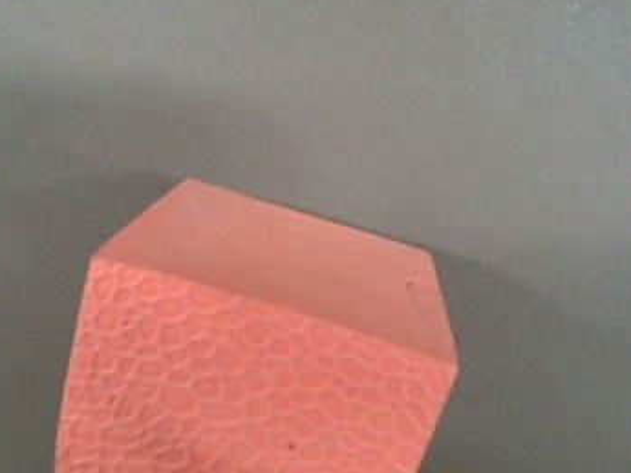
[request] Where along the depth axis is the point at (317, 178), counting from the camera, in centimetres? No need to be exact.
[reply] 19 cm
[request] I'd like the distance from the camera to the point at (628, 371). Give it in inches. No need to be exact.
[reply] 8 in
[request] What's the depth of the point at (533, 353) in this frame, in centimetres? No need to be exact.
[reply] 20 cm
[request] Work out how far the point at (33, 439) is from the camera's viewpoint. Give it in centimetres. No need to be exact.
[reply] 21 cm
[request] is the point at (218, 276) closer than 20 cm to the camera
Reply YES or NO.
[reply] YES
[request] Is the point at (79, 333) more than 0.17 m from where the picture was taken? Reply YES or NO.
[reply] NO
